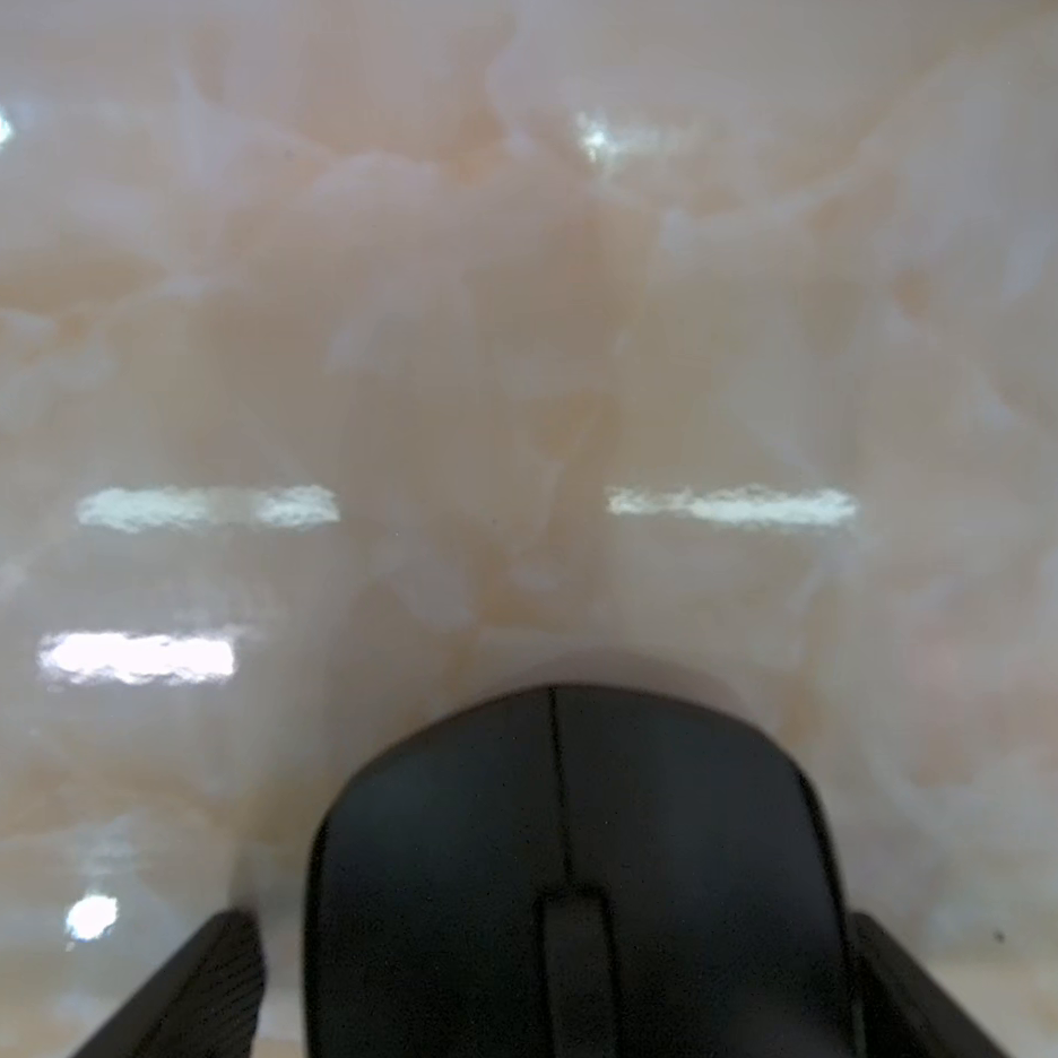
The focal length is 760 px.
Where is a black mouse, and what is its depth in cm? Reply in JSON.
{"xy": [652, 1040], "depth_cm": 7.4}
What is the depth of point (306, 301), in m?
0.074
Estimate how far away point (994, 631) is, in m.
0.088
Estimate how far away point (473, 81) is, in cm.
6.9
